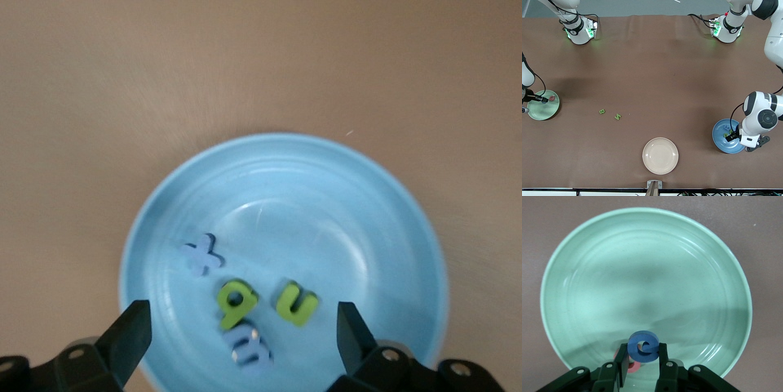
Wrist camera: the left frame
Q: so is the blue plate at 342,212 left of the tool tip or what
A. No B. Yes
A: A. No
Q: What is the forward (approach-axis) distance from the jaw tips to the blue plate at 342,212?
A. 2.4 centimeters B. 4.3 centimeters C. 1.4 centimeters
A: B. 4.3 centimeters
